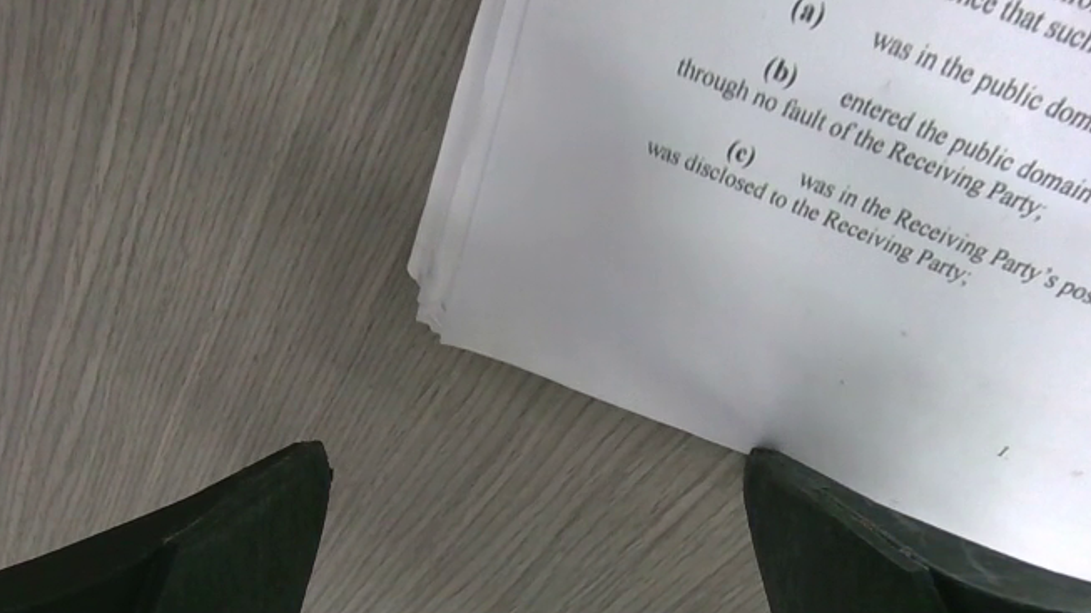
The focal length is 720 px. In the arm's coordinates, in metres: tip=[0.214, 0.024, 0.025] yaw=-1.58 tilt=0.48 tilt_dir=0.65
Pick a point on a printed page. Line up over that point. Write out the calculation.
Printed page: pixel (856, 207)
Spot straight below the gripper: (552, 426)
Error right in the image ≈ 0.053 m
Error up in the image ≈ 0.054 m
Image right, in the arm's axes = (cos(yaw), sin(yaw)) = (cos(-1.58), sin(-1.58)) = (-0.009, -1.000)
Image up, in the arm's axes = (-sin(yaw), cos(yaw)) = (1.000, -0.009)
Move = error right · image right + error up · image up = 0.053 · (-0.009, -1.000) + 0.054 · (1.000, -0.009) = (0.054, -0.053) m
Target = tip + move = (0.214, 0.024) + (0.054, -0.053) = (0.268, -0.029) m
Length of the move = √(0.054² + (-0.053)²) = 0.076 m
Lined up already (within 0.02 m)? 0.076 ≥ 0.02, so no
